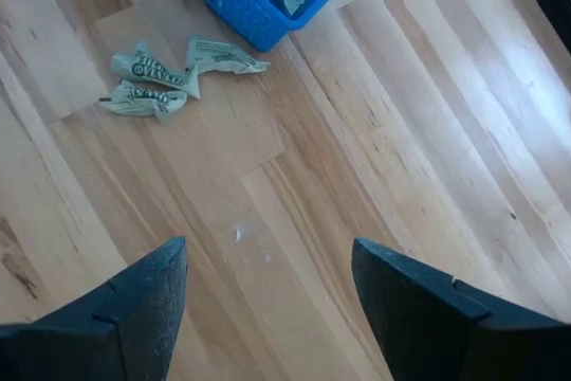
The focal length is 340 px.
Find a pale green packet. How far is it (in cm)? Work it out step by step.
Location: (139, 68)
Endpoints: (114, 55), (197, 77)
Apparent span = sqrt((197 - 114)^2 + (77 - 55)^2) = 86 px
Physical span ≈ 5.3 cm
Depth = focal length * physical span / apparent span = 340 * 5.3 / 86 = 21.0 cm
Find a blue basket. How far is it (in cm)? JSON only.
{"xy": [254, 17], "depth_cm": 21.8}
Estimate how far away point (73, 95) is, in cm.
21.4
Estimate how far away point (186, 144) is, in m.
0.224
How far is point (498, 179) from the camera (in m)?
0.269
